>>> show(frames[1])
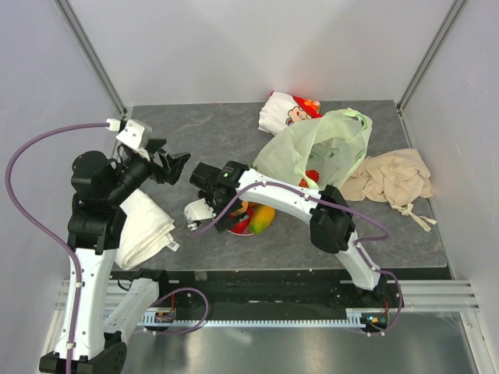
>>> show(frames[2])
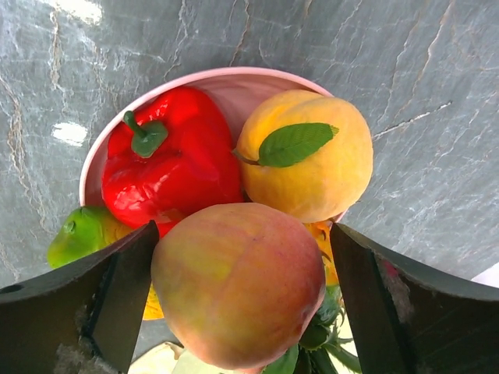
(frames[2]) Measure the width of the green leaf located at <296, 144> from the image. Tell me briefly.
1.7 centimeters, roughly.
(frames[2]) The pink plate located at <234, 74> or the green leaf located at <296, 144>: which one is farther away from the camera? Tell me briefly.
The pink plate sits farther back.
